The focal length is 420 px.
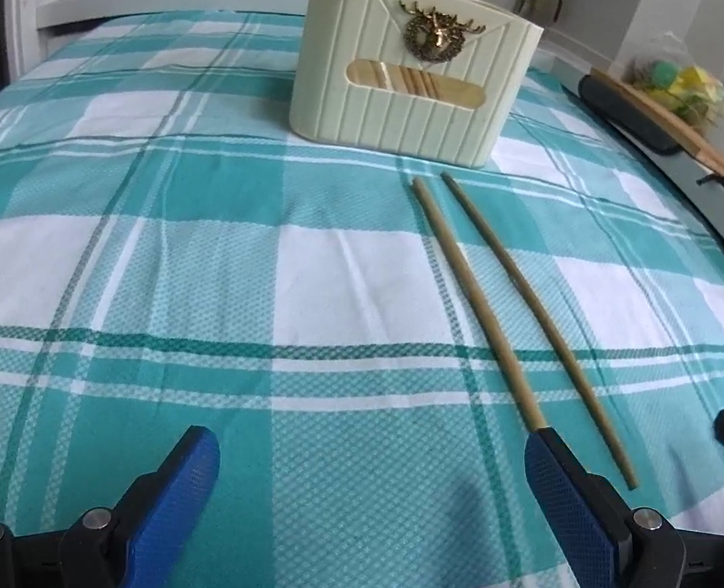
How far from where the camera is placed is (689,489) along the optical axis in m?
0.144

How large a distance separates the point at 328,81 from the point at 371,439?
0.222 m

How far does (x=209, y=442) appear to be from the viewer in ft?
0.347

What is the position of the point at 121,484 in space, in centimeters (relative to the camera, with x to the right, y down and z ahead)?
(-7.8, 6.0, 10.8)

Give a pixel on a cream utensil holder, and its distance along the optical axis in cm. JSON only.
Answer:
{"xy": [414, 74], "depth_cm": 25.0}

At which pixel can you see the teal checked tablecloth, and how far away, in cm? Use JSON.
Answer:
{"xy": [103, 277], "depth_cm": 16.3}

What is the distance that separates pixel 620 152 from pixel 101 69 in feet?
2.240

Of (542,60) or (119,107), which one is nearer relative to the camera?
(119,107)

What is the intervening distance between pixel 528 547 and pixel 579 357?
105 millimetres

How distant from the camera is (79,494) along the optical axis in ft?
0.329

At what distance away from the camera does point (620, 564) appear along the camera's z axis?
2.22 inches

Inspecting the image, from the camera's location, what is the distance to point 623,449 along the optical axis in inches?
5.97

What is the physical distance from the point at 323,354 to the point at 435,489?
0.220 ft

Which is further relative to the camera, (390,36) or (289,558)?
(390,36)

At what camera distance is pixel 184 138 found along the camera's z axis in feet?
0.843

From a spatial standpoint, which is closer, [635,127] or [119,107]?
[119,107]

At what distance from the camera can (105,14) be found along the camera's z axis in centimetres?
51.5

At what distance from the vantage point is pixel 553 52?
735mm

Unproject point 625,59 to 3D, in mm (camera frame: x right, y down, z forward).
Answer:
(641, -594, 758)
